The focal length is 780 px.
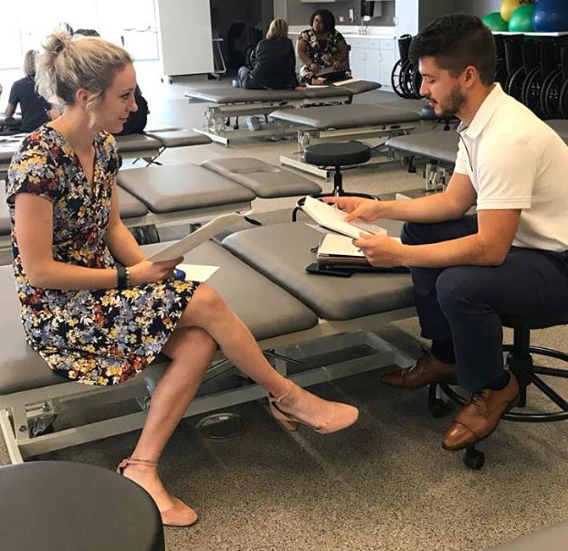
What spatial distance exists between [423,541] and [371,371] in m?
0.92

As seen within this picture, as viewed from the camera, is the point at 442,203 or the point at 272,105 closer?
the point at 442,203

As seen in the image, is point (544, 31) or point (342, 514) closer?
point (342, 514)

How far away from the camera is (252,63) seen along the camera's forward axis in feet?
27.4

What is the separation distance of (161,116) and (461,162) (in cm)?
734

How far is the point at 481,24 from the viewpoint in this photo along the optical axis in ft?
6.66

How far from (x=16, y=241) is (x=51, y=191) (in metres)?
0.16

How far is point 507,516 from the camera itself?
1.95 m

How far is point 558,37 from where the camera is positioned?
7.84m

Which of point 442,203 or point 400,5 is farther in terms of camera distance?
point 400,5

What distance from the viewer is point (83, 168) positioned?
201 centimetres

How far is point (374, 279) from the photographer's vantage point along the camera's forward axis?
7.67 ft

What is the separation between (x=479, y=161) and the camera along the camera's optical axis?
1993mm

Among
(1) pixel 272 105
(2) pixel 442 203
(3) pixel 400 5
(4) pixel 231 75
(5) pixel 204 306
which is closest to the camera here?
(5) pixel 204 306

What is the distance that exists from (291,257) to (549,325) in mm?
855

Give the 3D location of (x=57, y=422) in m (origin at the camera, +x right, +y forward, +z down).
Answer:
(-0.72, 2.50, 0.47)

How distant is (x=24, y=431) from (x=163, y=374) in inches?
17.1

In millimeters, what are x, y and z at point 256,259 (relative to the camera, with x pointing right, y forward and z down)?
(-93, 2609, -55)

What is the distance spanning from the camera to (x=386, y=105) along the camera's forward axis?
6.33 metres

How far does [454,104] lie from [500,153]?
0.22m

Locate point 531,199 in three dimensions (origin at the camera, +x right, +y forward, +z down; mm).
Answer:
(629, 1965, -193)

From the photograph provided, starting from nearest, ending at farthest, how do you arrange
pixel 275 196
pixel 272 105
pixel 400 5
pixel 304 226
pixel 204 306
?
pixel 204 306
pixel 304 226
pixel 275 196
pixel 272 105
pixel 400 5

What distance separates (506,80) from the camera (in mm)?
7779
